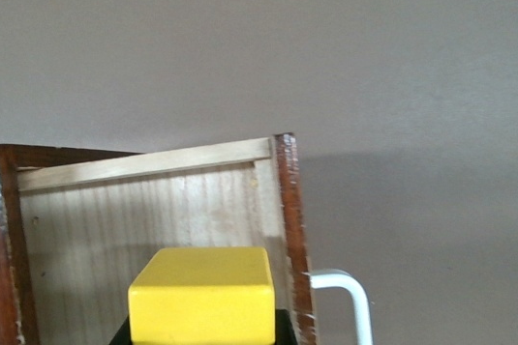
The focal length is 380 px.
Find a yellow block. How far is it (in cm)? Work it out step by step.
Pixel: (201, 301)
Opposite edges: (131, 334), (274, 332)
Apparent span = sqrt((274 - 131)**2 + (334 - 332)**2) = 143 px
True span ~ 5.0 cm
Depth = focal length * true span / apparent span = 380 * 5.0 / 143 = 13.3 cm
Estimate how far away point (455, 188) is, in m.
0.334
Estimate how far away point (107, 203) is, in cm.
22.0
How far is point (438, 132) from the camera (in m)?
0.332
